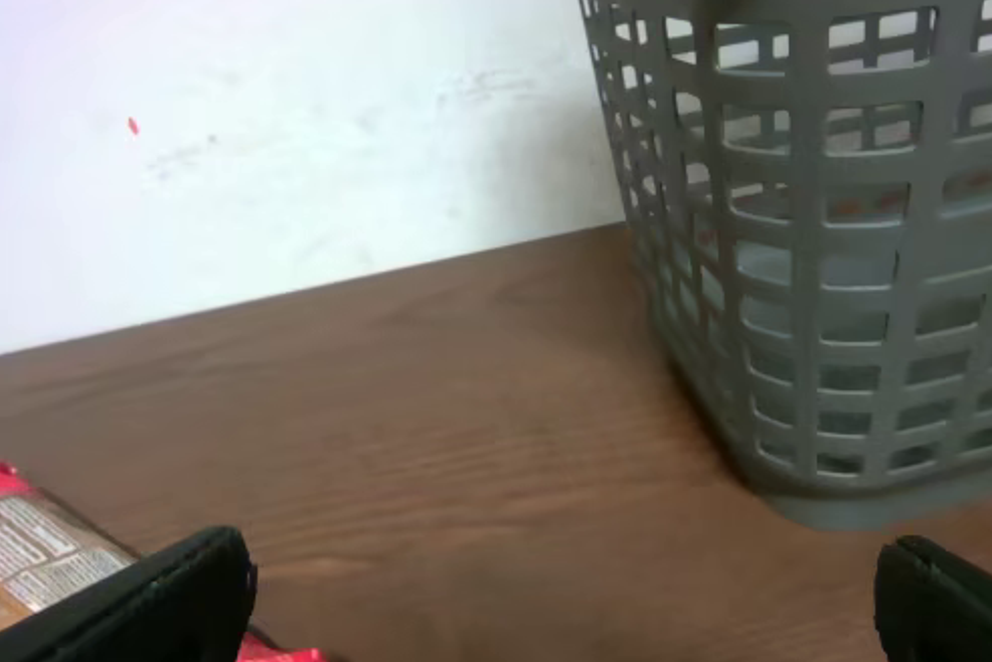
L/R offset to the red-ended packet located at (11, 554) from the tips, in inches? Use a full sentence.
The lateral move that lines the hand up with the red-ended packet located at (11, 554) is 10.1 inches left.
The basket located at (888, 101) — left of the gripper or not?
no
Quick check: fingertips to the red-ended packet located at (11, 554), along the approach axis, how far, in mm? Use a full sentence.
Moving straight along its axis, the tool tip reaches the level of the red-ended packet located at (11, 554) after 154 millimeters.
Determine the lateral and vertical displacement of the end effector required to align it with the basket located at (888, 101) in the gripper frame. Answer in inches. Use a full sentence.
To line the gripper up with the basket located at (888, 101) in its own frame, it should move 3.3 inches right and 2.1 inches up.
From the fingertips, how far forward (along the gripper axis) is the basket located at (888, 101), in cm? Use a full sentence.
Along where the gripper points, the separation between its tips and the basket located at (888, 101) is 10.5 centimeters.
